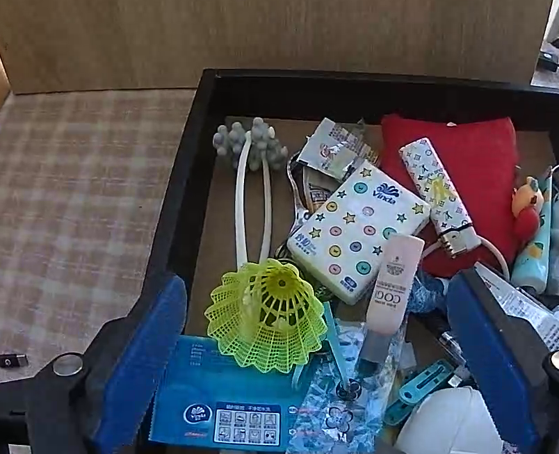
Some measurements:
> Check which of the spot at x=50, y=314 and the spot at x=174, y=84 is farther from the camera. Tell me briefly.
the spot at x=174, y=84
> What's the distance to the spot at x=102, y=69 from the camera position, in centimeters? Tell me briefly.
About 37.3 centimeters from the camera.
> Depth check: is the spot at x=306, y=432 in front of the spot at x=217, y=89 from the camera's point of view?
yes
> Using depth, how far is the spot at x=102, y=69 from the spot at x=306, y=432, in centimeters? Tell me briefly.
About 35.9 centimeters apart.
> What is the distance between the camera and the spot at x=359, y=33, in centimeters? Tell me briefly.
32.0 centimeters from the camera.
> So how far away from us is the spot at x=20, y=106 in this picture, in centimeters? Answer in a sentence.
The depth is 39.7 centimeters.
